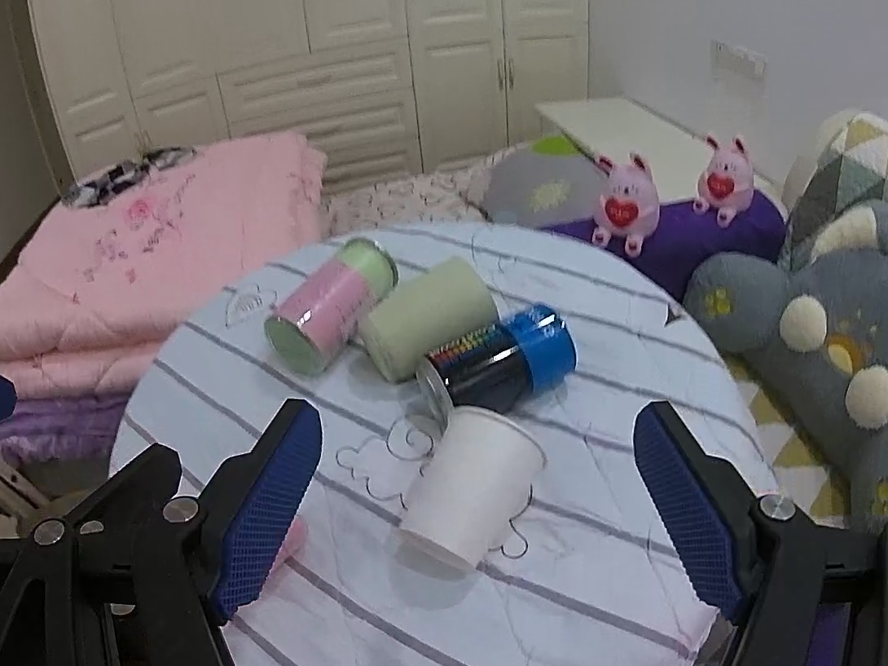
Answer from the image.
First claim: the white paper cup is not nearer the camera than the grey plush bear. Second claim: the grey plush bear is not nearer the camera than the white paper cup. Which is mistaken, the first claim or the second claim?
The first claim.

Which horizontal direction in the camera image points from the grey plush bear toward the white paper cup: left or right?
Left.

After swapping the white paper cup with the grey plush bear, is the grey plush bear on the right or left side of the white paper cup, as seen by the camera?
Left.

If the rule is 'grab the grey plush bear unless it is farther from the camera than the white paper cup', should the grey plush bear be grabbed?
No.

